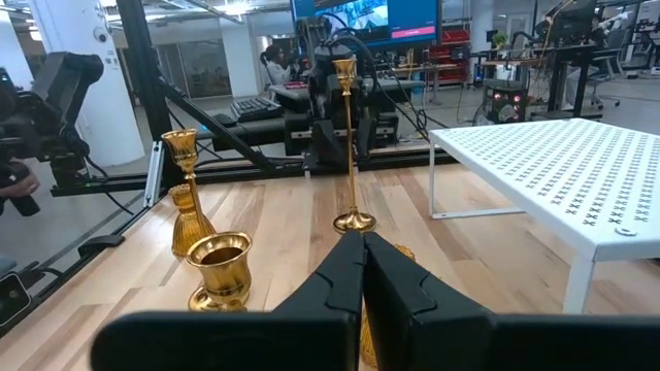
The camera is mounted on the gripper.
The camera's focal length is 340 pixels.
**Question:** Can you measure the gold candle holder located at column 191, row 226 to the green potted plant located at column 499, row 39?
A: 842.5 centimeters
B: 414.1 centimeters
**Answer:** B

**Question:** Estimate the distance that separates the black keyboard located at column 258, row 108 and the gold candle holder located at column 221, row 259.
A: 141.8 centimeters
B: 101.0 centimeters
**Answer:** B

